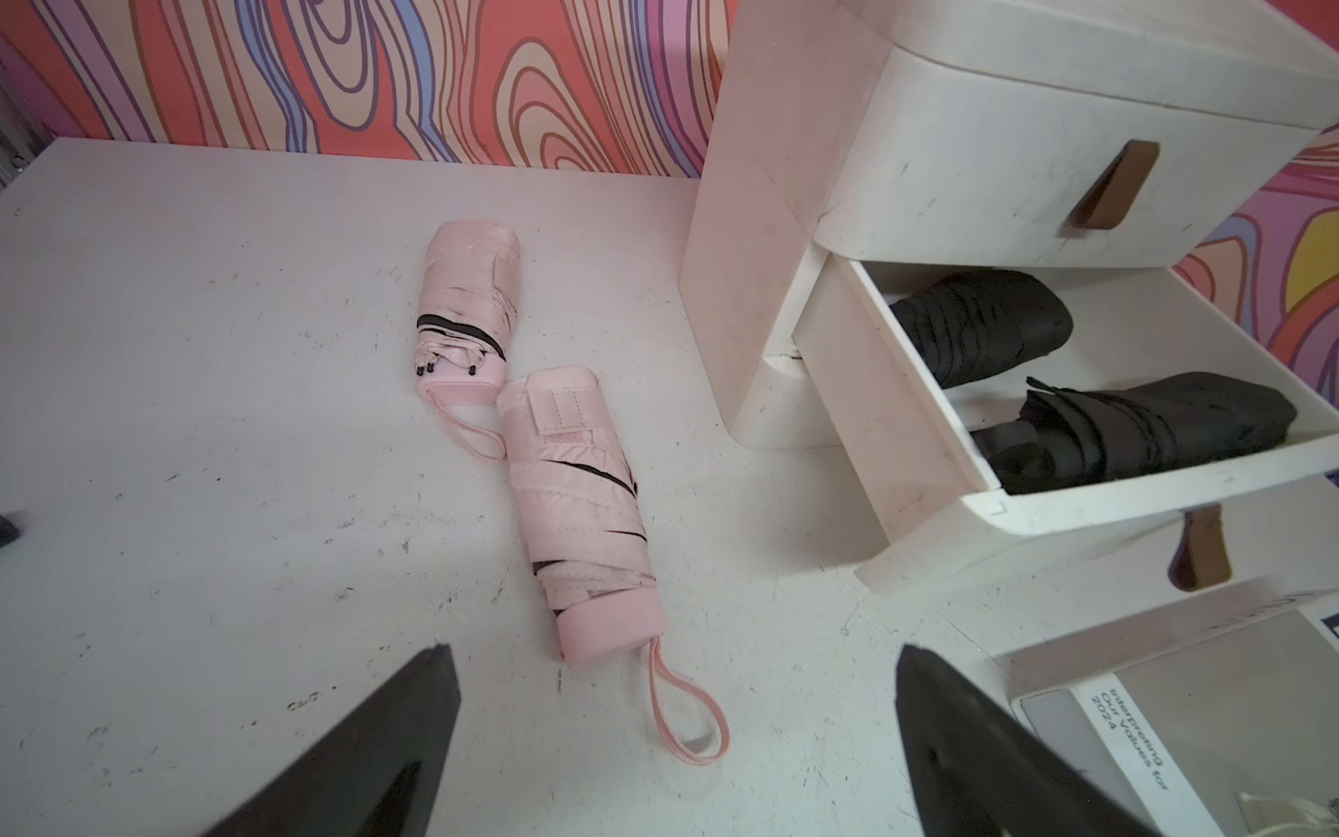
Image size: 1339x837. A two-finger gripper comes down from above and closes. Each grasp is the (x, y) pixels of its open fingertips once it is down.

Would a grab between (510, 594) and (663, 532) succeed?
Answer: Yes

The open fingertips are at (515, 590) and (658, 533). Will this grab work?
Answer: Yes

